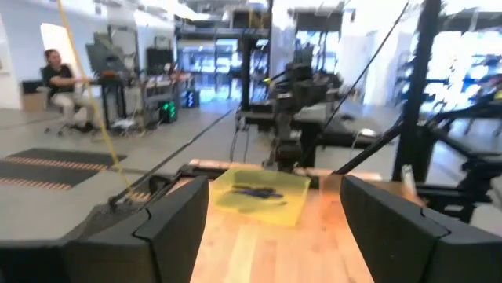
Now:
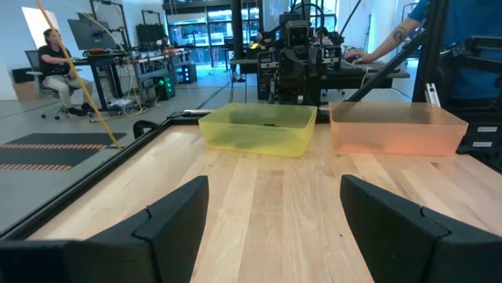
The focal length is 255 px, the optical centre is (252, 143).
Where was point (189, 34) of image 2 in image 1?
[196, 59]
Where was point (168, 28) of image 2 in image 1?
[177, 53]
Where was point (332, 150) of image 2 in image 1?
[319, 222]
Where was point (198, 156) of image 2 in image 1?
[206, 218]
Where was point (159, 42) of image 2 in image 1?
[167, 66]
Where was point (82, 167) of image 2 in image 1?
[82, 187]
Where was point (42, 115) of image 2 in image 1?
[46, 129]
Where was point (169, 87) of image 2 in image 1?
[172, 111]
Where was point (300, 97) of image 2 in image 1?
[296, 163]
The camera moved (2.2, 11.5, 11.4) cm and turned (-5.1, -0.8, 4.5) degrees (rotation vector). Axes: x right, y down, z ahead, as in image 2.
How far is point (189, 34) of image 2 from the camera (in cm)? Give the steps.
Match in image 1: (196, 59)
Lens distortion: small
With the camera's turn undone = (196, 59) rotated by (5.1, 0.8, -4.5) degrees = (190, 38)
Shift in y = 38 − 34 = 4 px, too small to triangulate
Estimated depth ≈ 507.9 cm
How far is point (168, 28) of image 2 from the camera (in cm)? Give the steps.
Match in image 1: (177, 53)
Lens distortion: small
With the camera's turn undone = (177, 53) rotated by (5.1, 0.8, -4.5) degrees = (170, 33)
Shift in y = 33 − 28 = 5 px, too small to triangulate
Estimated depth ≈ 500.5 cm
